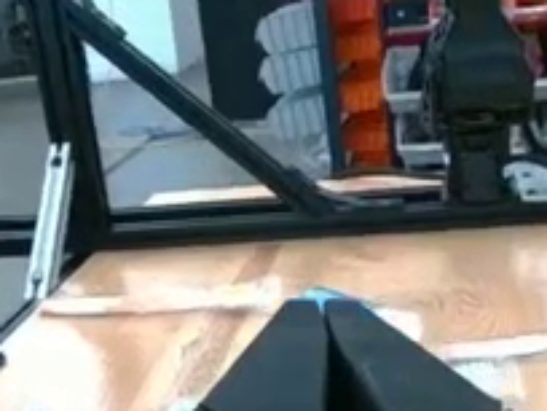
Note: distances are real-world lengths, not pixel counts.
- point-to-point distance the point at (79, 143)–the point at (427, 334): 0.370 m
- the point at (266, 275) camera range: 0.701 m
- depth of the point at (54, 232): 0.744 m
